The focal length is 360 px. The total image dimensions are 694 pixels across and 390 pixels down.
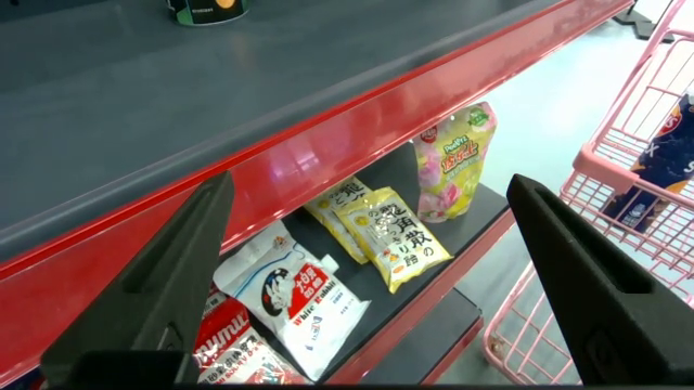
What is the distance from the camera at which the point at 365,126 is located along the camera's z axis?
0.223 m

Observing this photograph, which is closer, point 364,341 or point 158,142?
point 158,142

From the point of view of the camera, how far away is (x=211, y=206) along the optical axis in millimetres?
108

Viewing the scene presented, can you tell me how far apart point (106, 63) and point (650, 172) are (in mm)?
644

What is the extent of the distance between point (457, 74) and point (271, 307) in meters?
0.396

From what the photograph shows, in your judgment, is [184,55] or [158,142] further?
[184,55]

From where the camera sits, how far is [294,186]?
203 mm

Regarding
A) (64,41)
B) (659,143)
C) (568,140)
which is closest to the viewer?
(64,41)

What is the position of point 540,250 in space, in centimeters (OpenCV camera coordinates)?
(5.9, 1.5, 10.7)

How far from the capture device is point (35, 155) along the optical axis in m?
0.179

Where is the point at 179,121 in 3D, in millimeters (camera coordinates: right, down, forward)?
(-94, -45, 196)

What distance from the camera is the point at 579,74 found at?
7.048ft

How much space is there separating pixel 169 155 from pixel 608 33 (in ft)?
10.765

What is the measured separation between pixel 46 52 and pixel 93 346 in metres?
0.314

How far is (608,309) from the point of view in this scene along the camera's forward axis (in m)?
0.078

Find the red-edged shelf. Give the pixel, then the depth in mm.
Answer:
(325, 141), 208 mm

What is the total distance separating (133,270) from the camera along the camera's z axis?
83 millimetres

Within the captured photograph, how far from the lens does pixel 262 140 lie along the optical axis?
0.612 ft
